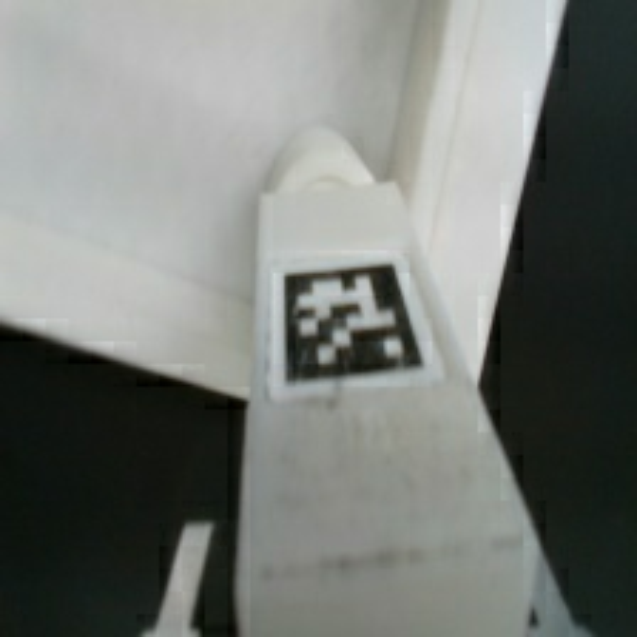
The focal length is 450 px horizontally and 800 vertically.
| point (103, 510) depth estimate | 0.152m |
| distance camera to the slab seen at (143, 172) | 0.131m |
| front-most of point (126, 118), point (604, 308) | point (126, 118) |
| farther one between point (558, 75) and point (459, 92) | point (558, 75) |
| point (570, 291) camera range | 0.154m |
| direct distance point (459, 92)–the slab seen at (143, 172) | 0.088m |
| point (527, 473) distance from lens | 0.166m |
